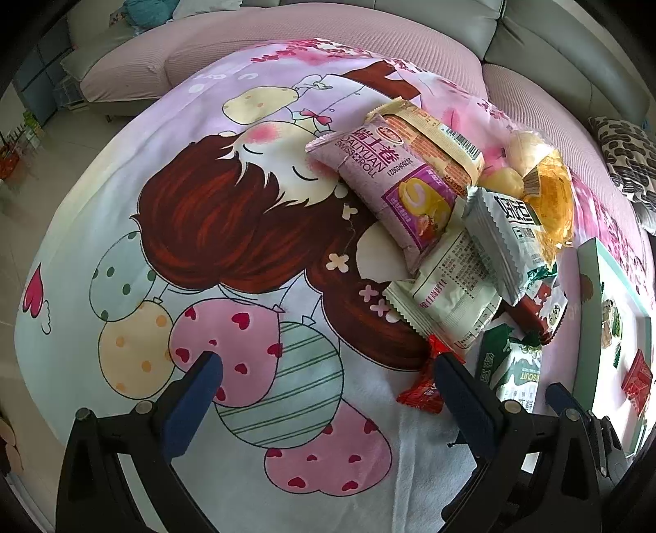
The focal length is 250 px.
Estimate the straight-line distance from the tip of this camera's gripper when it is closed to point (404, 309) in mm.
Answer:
46

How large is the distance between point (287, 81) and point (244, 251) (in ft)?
0.61

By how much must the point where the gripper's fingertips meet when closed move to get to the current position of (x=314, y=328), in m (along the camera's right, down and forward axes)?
(-0.006, -0.010, 0.001)

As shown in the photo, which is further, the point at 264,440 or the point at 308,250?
the point at 308,250

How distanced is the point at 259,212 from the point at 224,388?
10.4cm

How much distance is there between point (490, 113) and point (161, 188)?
375mm

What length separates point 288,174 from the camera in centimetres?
15.8

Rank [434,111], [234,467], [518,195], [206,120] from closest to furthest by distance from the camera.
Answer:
1. [234,467]
2. [518,195]
3. [206,120]
4. [434,111]

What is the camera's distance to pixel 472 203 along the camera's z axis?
10.9cm

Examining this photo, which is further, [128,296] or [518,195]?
[518,195]

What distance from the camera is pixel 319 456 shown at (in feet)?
0.36

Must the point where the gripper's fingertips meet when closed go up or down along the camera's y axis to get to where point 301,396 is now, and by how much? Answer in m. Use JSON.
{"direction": "down", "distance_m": 0.024}

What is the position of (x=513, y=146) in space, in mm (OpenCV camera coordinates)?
(197, -144, 183)

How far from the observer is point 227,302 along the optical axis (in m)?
0.13

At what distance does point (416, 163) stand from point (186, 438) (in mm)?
174

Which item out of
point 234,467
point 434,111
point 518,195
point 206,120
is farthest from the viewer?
point 434,111

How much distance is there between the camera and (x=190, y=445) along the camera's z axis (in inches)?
4.04

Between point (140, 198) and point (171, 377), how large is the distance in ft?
0.41

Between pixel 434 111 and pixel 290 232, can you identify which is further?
pixel 434 111

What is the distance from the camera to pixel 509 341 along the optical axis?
116 mm

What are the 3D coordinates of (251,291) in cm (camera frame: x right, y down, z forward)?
(-4.1, 0.5, 13.3)

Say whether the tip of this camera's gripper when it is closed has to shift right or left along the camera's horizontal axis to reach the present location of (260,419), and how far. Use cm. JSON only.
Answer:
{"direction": "left", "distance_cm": 3.4}

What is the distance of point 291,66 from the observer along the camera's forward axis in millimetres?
204

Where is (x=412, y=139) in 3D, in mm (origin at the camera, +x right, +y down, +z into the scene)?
(62, -104, 154)

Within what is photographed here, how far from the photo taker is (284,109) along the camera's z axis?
6.74 inches

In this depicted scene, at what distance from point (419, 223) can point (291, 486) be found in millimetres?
163

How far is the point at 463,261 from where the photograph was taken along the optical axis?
0.12 m
